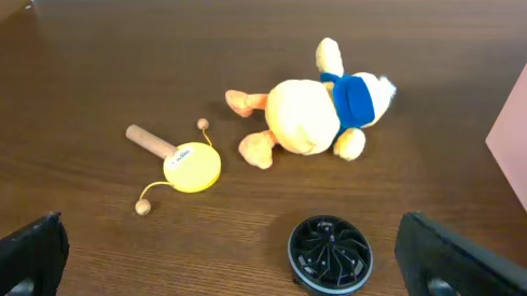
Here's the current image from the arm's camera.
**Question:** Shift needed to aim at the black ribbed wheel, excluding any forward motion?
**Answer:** right: 6.1 cm, then down: 10.3 cm

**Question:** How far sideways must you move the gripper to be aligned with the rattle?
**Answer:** left: 3.6 cm

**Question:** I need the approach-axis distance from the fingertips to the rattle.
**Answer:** approx. 18.8 cm

